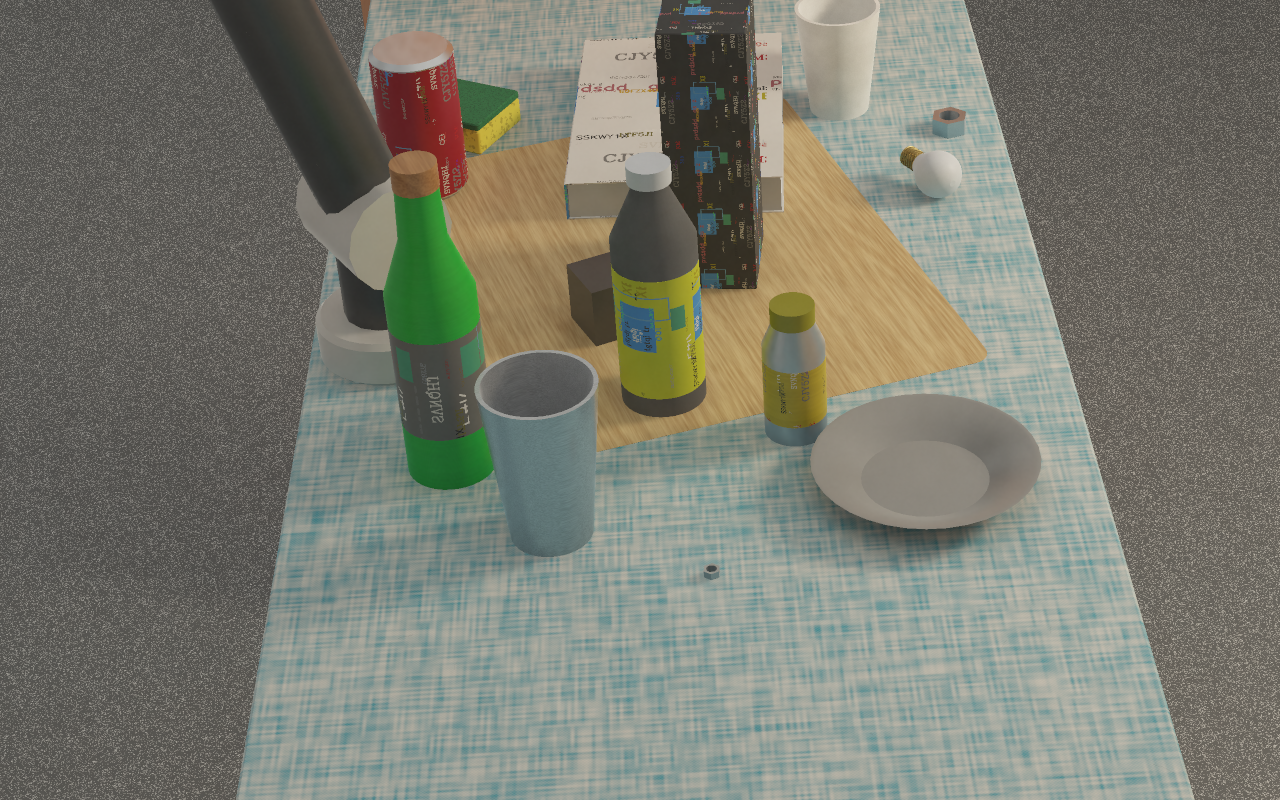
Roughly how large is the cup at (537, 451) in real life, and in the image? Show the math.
Real size ≈ 13.0 cm
Opposite edges: (537, 350), (537, 555)
Apparent size = 555 - 350 = 205 px
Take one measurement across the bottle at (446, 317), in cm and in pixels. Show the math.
Real size ≈ 5.9 cm
Opposite edges: (387, 326), (479, 313)
Apparent size = √((479 - 387)² + (326 - 313)²) = 93 px
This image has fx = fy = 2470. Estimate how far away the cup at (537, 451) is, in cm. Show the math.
Distance from the camera = focal length × real size / apparent size = 2470 × 13.0 / 205 = 156.6 cm
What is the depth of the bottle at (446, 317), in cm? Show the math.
Distance from the camera = focal length × real size / apparent size = 2470 × 5.9 / 93 = 156.7 cm
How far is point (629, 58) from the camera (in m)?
2.068
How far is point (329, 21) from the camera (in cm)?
402.6
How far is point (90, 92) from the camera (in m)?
3.871
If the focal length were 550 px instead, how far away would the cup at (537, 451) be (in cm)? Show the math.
Distance from the camera = focal length × real size / apparent size = 550 × 13.0 / 205 = 34.9 cm
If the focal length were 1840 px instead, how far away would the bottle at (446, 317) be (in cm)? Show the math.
Distance from the camera = focal length × real size / apparent size = 1840 × 5.9 / 93 = 116.7 cm
